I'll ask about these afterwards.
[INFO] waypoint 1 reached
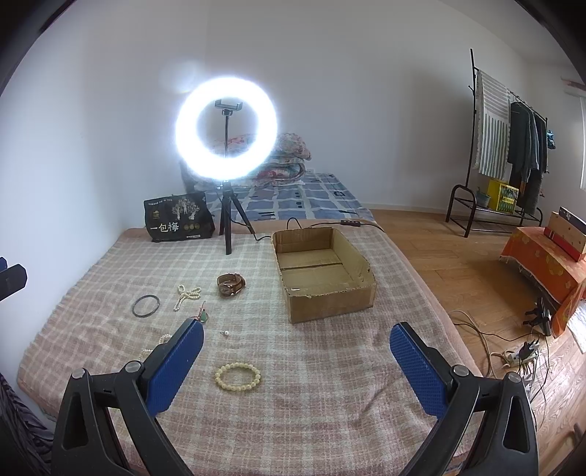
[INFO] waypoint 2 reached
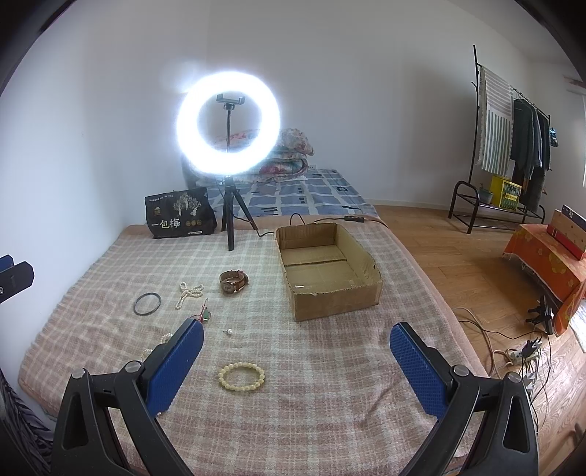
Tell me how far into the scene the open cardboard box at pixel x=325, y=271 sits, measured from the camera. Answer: From the viewpoint of this photo, the open cardboard box at pixel x=325, y=271 is 50.5 cm away.
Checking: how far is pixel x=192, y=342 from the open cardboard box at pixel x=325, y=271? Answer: A string stretched from pixel x=192, y=342 to the open cardboard box at pixel x=325, y=271 would measure 43.1 cm.
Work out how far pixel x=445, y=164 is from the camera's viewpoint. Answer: By my estimate, pixel x=445, y=164 is 167.0 cm from the camera.
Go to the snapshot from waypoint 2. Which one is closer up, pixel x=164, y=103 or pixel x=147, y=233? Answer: Pixel x=164, y=103 and pixel x=147, y=233 differ in depth, and the closer of them is pixel x=147, y=233.
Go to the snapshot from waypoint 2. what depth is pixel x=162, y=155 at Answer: From where the picture was taken, pixel x=162, y=155 is about 94.0 cm away.
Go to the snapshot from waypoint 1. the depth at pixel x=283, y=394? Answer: The range from the camera to pixel x=283, y=394 is 27.3 cm.
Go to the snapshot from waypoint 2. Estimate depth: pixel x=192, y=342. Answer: In camera coordinates, pixel x=192, y=342 has a depth of 9.0 cm.
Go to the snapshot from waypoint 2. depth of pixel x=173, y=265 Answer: The range from the camera to pixel x=173, y=265 is 53.5 cm.
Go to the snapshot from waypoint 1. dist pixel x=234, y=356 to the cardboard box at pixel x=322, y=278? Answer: Pixel x=234, y=356 and the cardboard box at pixel x=322, y=278 sit about 25.8 cm from each other.
